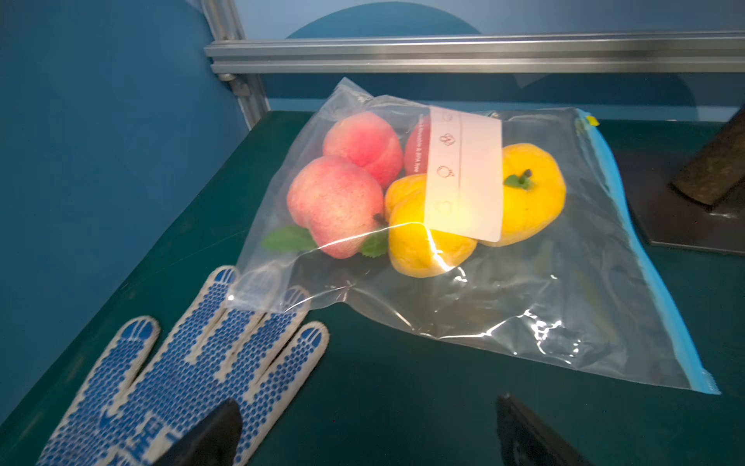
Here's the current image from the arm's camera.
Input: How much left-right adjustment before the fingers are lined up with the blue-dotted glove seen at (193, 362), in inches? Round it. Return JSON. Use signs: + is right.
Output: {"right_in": -5}
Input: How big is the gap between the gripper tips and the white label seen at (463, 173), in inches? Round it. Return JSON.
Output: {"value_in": 5}
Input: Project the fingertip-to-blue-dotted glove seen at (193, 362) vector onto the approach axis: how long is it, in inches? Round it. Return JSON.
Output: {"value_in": 3}
